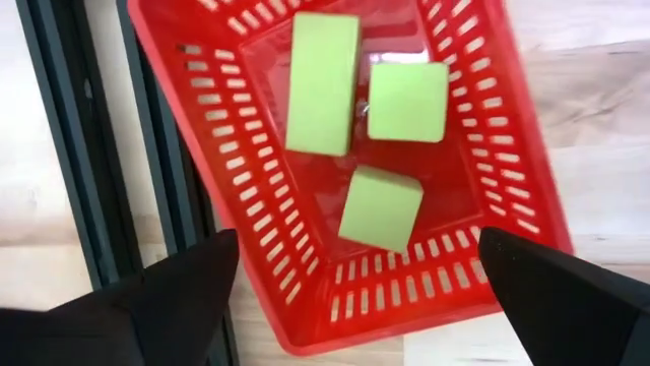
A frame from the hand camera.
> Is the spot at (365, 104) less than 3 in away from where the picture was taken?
no
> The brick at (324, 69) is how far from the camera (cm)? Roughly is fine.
14 cm or so.
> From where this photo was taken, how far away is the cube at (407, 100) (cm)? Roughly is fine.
Estimated at 13 cm.
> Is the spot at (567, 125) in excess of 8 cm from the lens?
yes
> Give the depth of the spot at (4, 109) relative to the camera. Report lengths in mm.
It's 193 mm away.
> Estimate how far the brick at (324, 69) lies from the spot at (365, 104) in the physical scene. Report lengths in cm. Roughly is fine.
Around 3 cm, point to point.
